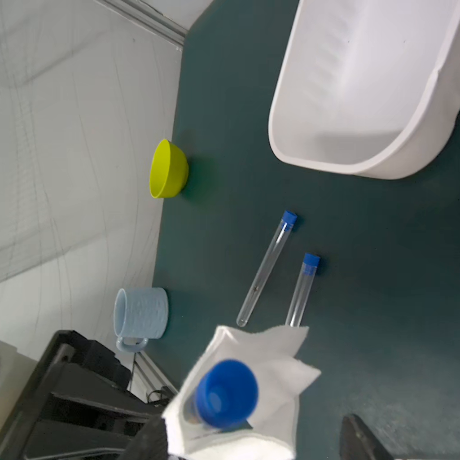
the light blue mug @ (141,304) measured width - 4 inches
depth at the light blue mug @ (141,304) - 23 inches
